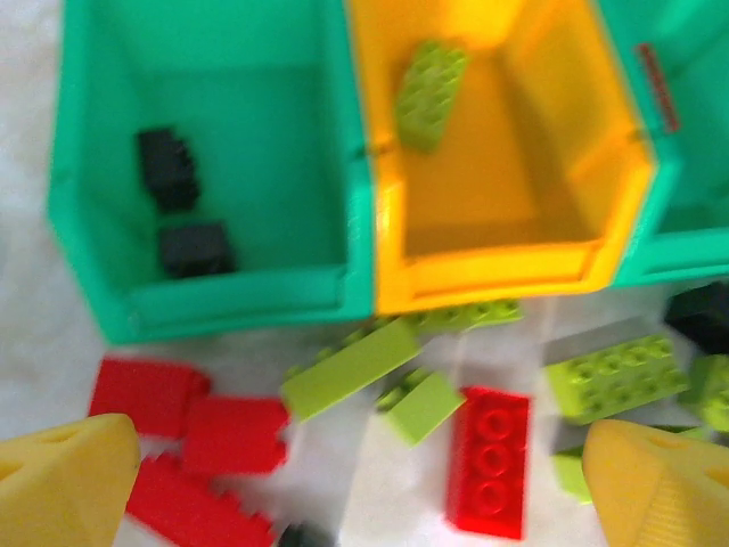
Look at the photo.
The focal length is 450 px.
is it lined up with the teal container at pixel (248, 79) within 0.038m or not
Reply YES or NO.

NO

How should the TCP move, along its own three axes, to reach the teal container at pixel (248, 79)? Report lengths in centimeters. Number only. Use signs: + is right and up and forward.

(-6.9, 6.1, 22.9)

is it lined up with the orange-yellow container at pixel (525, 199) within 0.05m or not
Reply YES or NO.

NO

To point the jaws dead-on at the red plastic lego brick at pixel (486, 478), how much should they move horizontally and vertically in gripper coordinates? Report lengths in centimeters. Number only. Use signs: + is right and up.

(5.9, -10.2)

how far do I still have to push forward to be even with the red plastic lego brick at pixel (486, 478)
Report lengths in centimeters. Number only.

7.6

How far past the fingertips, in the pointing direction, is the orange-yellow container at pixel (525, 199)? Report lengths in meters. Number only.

0.193

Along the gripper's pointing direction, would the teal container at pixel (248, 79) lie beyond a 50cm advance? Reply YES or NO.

NO

